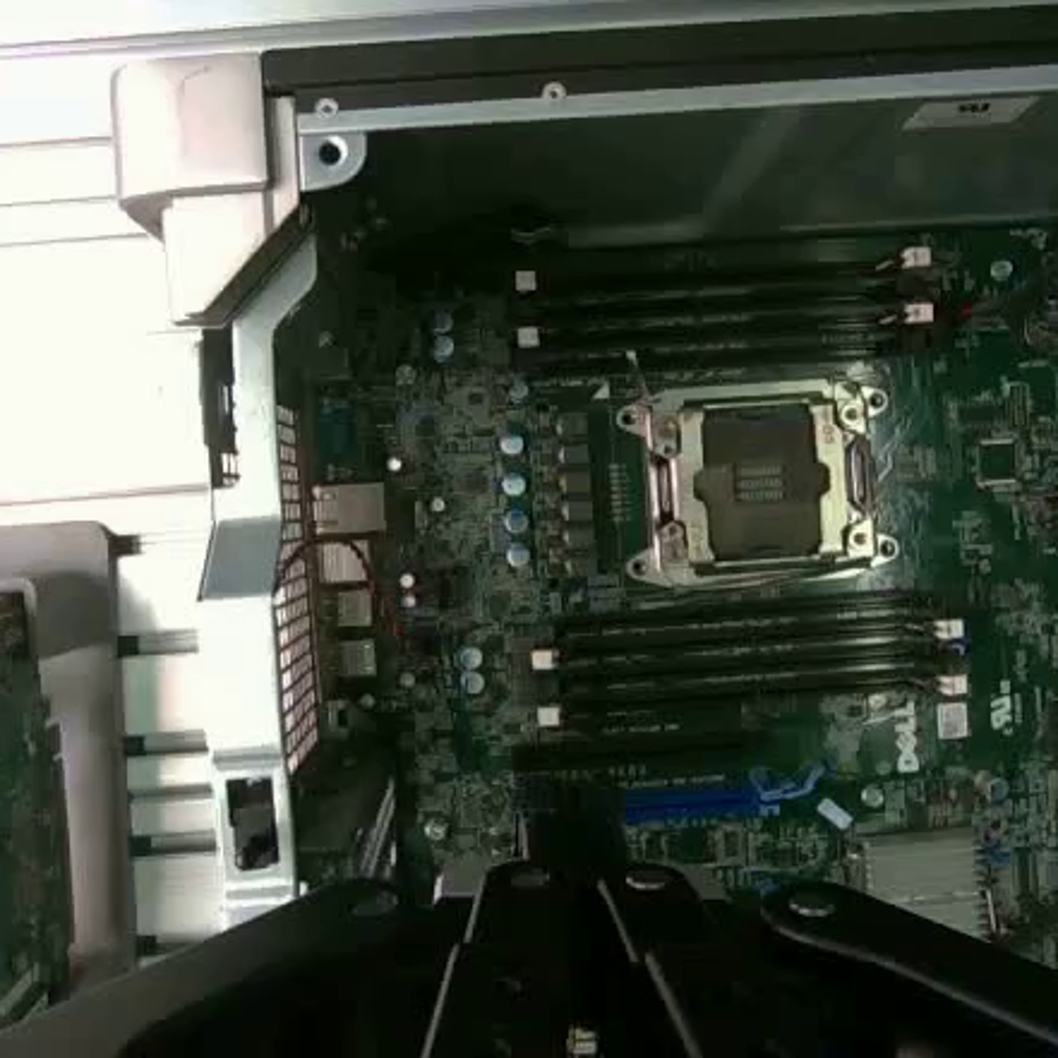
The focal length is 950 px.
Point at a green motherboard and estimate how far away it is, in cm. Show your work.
Position in the image: (881, 704)
Edge pixels: (702, 251), (742, 893)
Span in pixels = √((742 − 702)² + (893 − 251)²) = 643 px
True span ≈ 24.3 cm
Distance = focal length × true span ÷ span in pixels = 950 × 24.3 ÷ 643 = 35.9 cm
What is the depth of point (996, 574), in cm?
35.7
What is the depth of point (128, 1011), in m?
0.080
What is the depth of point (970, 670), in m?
0.356
